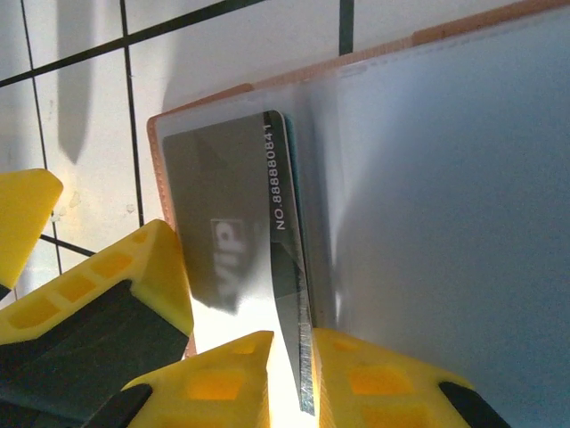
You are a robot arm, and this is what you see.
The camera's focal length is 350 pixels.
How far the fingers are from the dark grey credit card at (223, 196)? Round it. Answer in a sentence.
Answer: The distance separating the dark grey credit card at (223, 196) from the fingertips is 5 cm.
